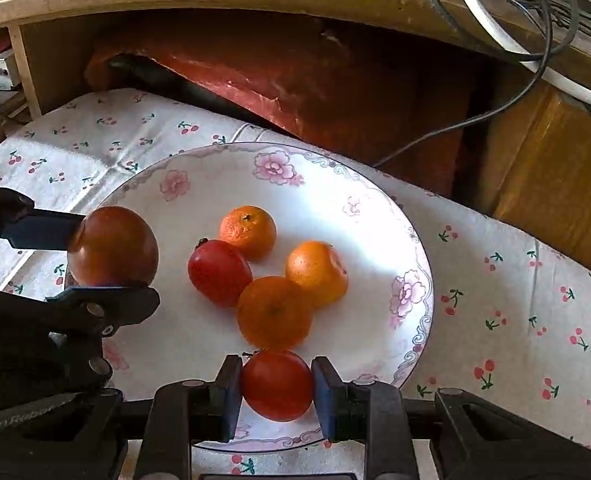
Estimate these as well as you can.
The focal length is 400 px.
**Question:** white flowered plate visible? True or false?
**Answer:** true

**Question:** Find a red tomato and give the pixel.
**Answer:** (x=218, y=272)

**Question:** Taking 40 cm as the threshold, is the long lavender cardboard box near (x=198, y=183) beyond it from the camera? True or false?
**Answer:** no long lavender cardboard box in this image

